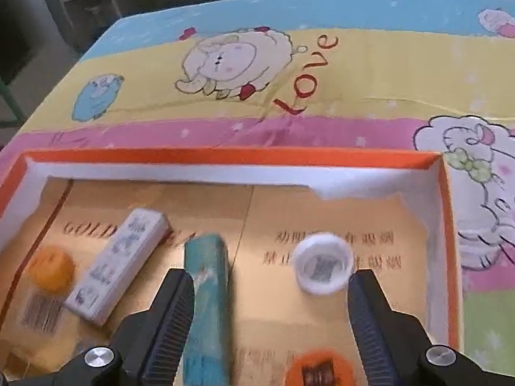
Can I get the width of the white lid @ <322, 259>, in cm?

3.1

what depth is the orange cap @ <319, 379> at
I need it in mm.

153

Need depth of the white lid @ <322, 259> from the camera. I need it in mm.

198

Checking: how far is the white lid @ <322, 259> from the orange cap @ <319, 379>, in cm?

6.3

